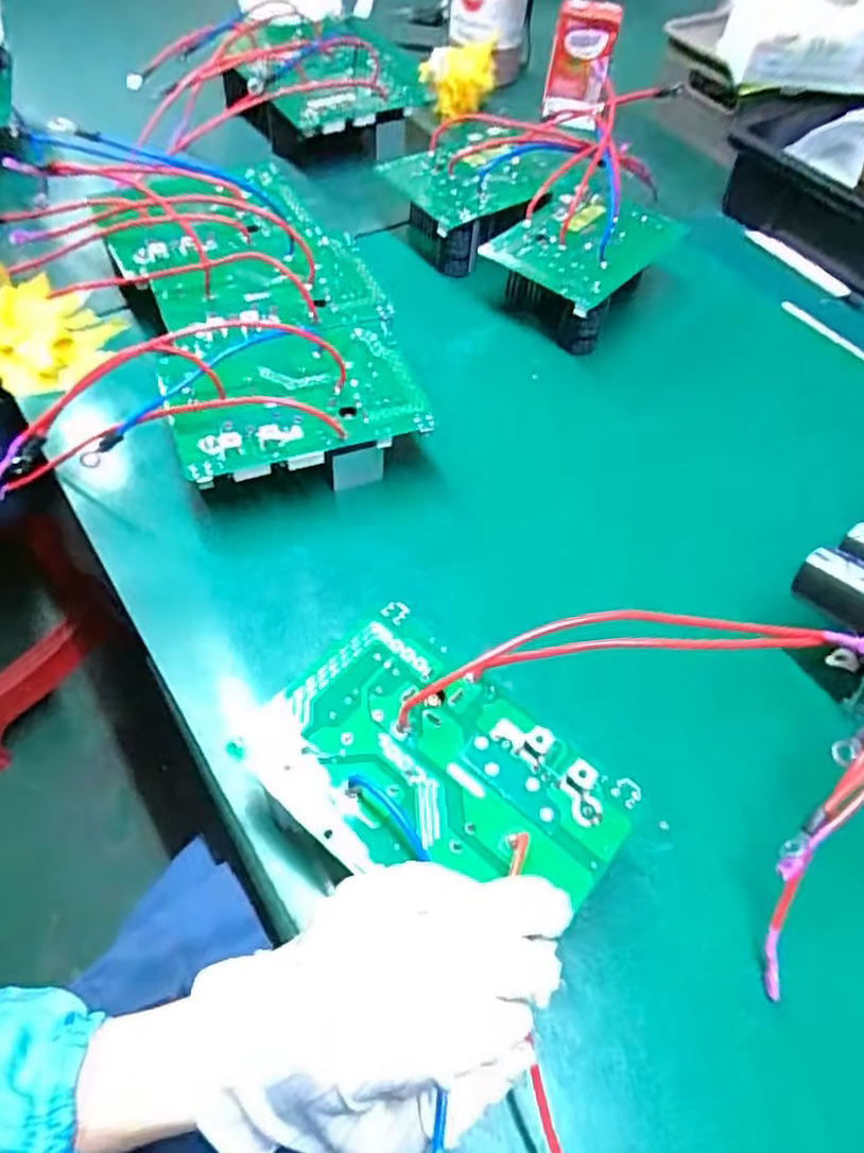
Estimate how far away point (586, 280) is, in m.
0.573
